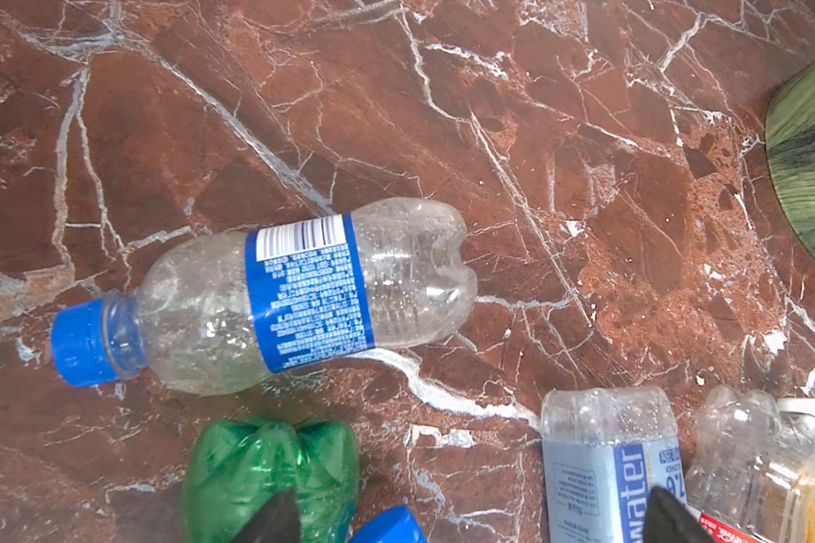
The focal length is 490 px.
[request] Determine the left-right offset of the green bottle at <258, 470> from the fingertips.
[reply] 2.8 in to the left
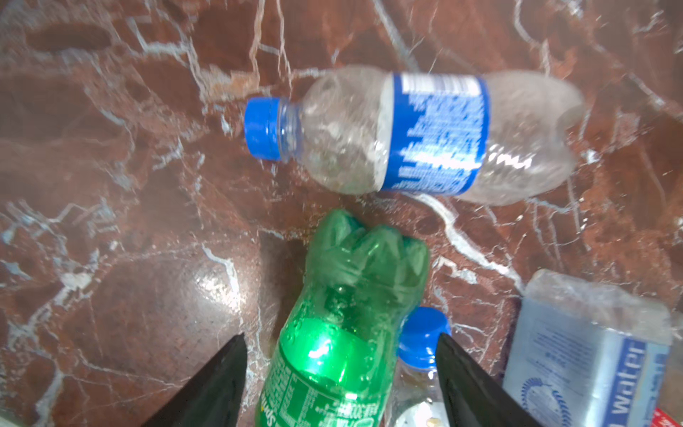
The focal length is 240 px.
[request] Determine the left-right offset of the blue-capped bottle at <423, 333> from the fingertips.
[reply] 1.7 in to the right
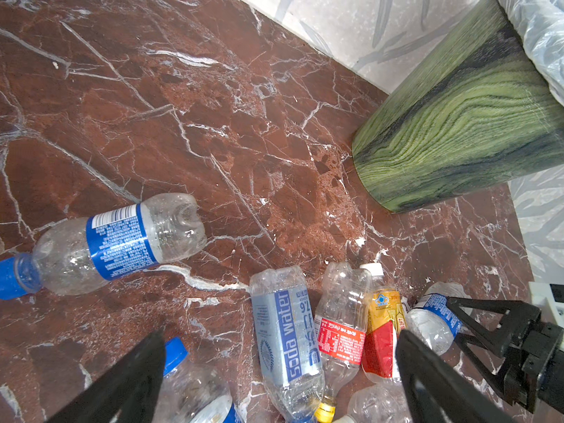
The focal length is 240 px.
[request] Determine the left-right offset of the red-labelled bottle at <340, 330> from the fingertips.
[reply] 2.7 in to the right
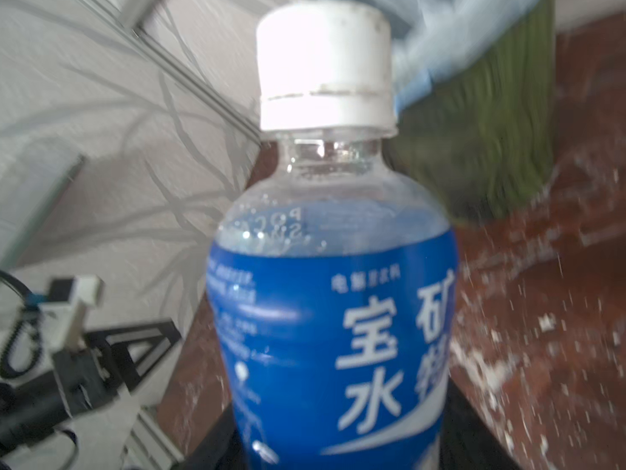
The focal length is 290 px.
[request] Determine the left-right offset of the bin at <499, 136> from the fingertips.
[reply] 5.3 in to the right
